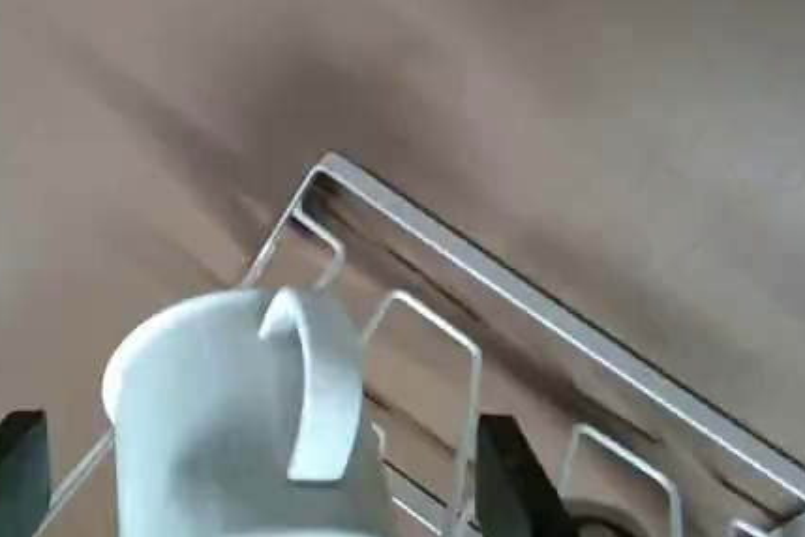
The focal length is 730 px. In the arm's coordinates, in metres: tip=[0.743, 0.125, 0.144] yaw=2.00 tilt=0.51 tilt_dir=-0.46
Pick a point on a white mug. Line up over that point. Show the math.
White mug: at (256, 472)
Going straight down, the gripper lands at: (266, 424)
Error right in the image ~ 0.002 m
Error up in the image ~ -0.003 m
Image right, in the arm's axes = (cos(yaw), sin(yaw)) = (cos(2.00), sin(2.00)) = (-0.416, 0.909)
Image up, in the arm's axes = (-sin(yaw), cos(yaw)) = (-0.909, -0.416)
Move = error right * image right + error up * image up = 0.002 * (-0.416, 0.909) + (-0.003) * (-0.909, -0.416) = (0.002, 0.003) m
Target = tip + move = (0.743, 0.125) + (0.002, 0.003) = (0.745, 0.128) m
Distance to move = sqrt(0.002**2 + 0.003**2) = 0.004 m
Lined up already (within 0.02 m)? 0.004 < 0.02, so yes
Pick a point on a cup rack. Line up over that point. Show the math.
Cup rack: at (586, 337)
Going straight down, the gripper lands at: (266, 424)
Error right in the image ~ 0.060 m
Error up in the image ~ -0.052 m, ignoring height (the point only appears above the landing spot because of the viewpoint)
Image right, in the arm's axes = (cos(yaw), sin(yaw)) = (cos(2.00), sin(2.00)) = (-0.416, 0.909)
Image up, in the arm's axes = (-sin(yaw), cos(yaw)) = (-0.909, -0.416)
Move = error right * image right + error up * image up = 0.060 * (-0.416, 0.909) + (-0.052) * (-0.909, -0.416) = (0.022, 0.076) m
Target = tip + move = (0.743, 0.125) + (0.022, 0.076) = (0.765, 0.201) m
Distance to move = sqrt(0.022**2 + 0.076**2) = 0.079 m
Lined up already (within 0.02 m)? 0.079 >= 0.02, so no
